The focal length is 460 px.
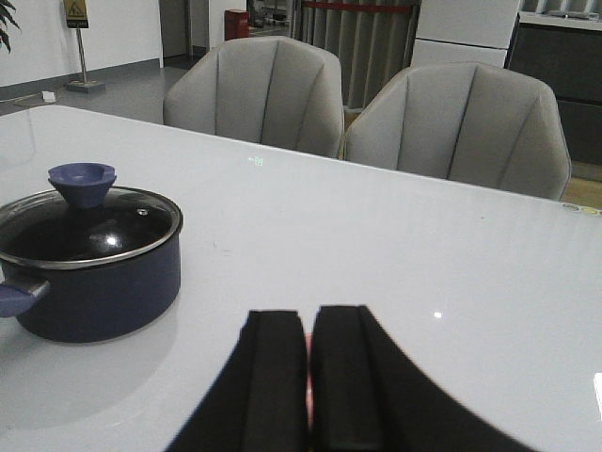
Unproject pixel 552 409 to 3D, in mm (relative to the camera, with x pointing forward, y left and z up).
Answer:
(388, -207, -161)

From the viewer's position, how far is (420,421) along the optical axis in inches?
2.67

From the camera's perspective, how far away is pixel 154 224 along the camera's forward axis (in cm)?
44.7

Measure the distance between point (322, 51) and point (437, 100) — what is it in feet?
1.02

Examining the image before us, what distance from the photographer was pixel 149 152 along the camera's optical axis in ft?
2.83

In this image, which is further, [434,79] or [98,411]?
[434,79]

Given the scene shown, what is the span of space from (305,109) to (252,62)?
7.47 inches

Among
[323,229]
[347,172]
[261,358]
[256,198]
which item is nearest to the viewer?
[261,358]

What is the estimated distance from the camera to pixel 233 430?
68 millimetres

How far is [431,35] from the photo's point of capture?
8.284 feet

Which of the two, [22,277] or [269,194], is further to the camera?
[269,194]

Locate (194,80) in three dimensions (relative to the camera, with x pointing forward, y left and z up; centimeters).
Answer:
(113.6, 27.1, 33.3)

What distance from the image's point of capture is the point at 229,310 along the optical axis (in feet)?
1.55

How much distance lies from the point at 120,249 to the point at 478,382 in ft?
1.10

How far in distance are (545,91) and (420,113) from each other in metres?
0.25

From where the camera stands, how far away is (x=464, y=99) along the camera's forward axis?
3.371ft

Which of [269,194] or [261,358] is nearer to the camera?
[261,358]

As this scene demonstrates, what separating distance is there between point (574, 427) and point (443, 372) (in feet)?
0.35

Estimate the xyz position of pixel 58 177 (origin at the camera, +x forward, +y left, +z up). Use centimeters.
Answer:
(42.2, 22.3, 3.5)

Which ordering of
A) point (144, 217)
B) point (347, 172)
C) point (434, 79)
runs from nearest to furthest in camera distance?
point (144, 217)
point (347, 172)
point (434, 79)

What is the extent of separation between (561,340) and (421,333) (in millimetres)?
140

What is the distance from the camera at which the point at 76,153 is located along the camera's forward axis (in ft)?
2.73

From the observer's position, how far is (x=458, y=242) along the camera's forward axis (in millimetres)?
626
